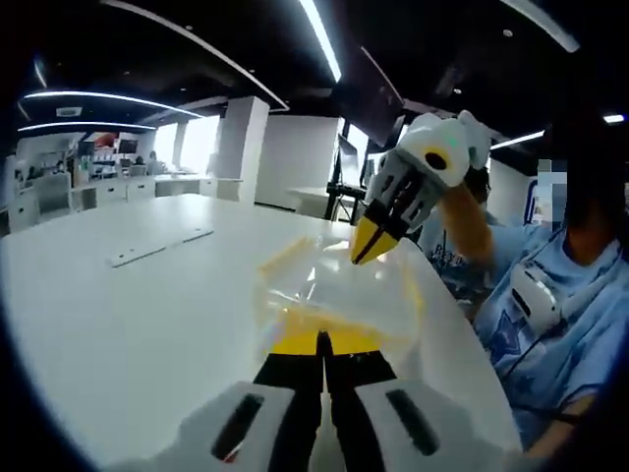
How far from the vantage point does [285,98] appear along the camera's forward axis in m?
4.002

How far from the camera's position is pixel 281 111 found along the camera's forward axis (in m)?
4.506

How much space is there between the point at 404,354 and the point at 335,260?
275mm

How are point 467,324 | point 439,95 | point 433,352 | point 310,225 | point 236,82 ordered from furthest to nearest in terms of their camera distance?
point 236,82, point 439,95, point 310,225, point 467,324, point 433,352

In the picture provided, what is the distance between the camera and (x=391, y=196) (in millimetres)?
211

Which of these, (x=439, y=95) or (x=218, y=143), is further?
(x=218, y=143)

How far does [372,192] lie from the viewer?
0.701ft

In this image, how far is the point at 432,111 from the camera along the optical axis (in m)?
3.155

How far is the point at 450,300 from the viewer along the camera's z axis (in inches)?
12.70

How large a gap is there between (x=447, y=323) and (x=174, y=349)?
1.154ft

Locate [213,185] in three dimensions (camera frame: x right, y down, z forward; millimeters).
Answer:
(-1652, -767, 2869)

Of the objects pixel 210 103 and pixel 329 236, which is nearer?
pixel 329 236

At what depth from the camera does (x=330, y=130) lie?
439.6 cm

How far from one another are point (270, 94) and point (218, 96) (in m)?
1.316

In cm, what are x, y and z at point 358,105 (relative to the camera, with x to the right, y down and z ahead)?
(18.2, -61.2, 83.9)

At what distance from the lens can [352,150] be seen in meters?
1.085

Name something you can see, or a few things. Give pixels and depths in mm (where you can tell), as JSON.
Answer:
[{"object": "flat metal strip", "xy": [157, 248], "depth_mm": 320}, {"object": "blue shirt", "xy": [586, 339]}]

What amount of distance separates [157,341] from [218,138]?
17.540 feet
